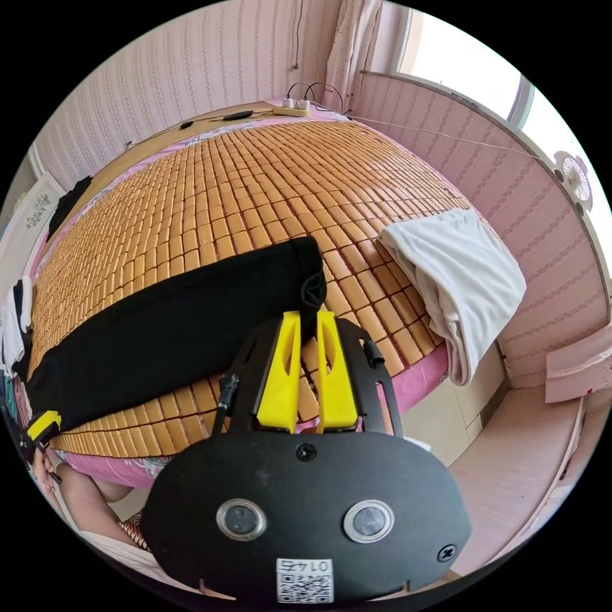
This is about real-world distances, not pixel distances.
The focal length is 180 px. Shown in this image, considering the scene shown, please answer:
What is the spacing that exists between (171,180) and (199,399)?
0.468m

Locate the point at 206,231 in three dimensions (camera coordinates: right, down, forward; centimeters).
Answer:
(-13.9, -11.0, 21.0)

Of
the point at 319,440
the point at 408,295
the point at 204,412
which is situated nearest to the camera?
the point at 319,440

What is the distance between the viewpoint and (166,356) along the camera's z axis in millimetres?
143

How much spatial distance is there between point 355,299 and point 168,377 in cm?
21.0

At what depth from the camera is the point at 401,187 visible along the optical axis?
0.285 m

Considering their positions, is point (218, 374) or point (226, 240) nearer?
point (218, 374)

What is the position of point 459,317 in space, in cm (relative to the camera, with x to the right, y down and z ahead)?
(15.6, 0.6, 14.3)

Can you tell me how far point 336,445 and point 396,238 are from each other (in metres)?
0.193

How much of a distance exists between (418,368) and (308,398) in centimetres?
11.9

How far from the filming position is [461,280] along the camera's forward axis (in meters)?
0.173

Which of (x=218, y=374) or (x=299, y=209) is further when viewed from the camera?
(x=299, y=209)

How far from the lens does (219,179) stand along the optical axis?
26.4cm

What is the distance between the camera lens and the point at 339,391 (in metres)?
0.067

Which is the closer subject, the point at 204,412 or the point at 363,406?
the point at 363,406

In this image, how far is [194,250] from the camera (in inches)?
7.83

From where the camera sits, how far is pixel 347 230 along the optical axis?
21.7 centimetres

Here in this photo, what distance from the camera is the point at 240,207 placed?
0.229 metres

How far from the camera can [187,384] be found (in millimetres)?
144

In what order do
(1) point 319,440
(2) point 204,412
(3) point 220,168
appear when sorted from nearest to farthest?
(1) point 319,440, (2) point 204,412, (3) point 220,168

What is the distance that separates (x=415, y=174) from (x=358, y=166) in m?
0.176

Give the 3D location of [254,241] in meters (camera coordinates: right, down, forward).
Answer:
(-0.066, -0.088, 0.207)

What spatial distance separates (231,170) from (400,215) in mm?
334
